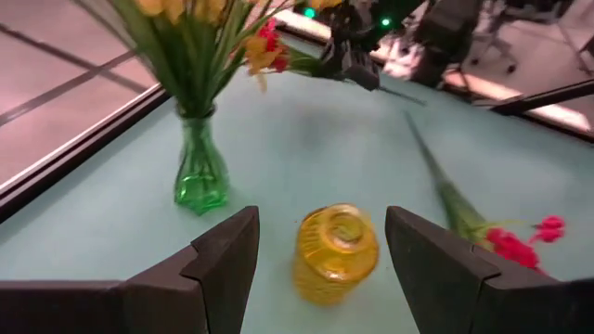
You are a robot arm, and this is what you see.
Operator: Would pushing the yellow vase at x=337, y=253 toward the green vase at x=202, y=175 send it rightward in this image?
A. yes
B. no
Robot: B.
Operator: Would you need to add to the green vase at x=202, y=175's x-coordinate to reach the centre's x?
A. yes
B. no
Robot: A.
